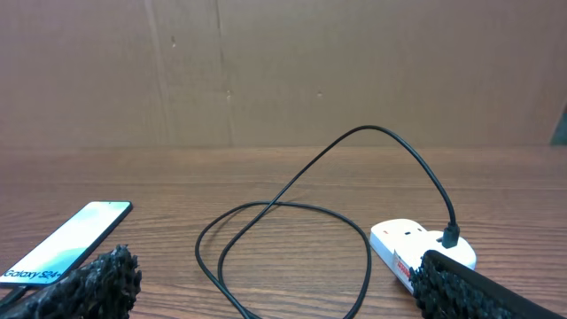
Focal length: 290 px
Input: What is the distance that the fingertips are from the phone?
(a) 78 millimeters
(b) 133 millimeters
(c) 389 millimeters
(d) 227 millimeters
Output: (c)
